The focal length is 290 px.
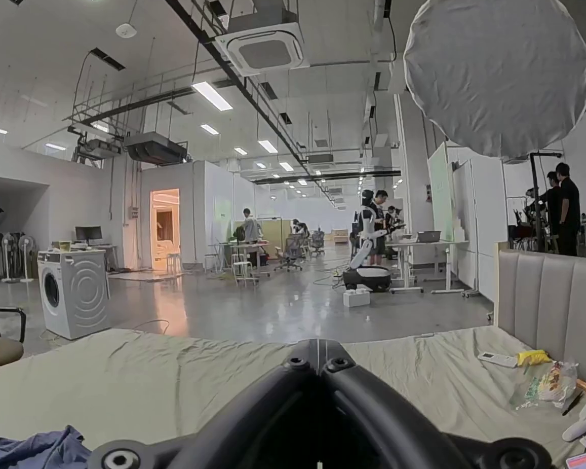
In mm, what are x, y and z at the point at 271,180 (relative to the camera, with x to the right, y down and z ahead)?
(-592, -1461, 7758)

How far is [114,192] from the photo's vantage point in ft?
23.257

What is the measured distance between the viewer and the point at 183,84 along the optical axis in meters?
6.451

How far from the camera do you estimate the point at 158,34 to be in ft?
15.506

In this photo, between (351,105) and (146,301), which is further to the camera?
(351,105)

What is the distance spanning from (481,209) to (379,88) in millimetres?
5515

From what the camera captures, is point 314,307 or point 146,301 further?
point 146,301

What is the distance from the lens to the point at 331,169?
8006mm

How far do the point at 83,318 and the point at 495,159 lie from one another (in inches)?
171.52

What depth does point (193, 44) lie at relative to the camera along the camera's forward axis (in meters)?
5.203

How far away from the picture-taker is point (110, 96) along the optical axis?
6.542 m

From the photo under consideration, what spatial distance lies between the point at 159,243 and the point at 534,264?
8264 millimetres

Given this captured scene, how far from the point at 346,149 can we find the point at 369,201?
14.600 ft

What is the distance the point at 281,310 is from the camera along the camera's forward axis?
3.625m

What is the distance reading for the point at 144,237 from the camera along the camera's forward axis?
7.478m

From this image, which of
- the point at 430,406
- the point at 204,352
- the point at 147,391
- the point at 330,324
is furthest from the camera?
the point at 330,324

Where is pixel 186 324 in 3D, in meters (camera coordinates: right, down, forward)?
(-1.245, 1.043, 3.105)

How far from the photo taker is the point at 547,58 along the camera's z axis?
0.641 m

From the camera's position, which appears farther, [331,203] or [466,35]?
[331,203]

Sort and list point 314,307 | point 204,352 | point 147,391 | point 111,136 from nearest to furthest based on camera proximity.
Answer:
point 147,391, point 204,352, point 314,307, point 111,136

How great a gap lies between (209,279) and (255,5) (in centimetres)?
568.8

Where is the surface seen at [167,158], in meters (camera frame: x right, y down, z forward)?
(-3.436, -2.009, 7.185)

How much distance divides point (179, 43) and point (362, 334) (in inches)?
257.61
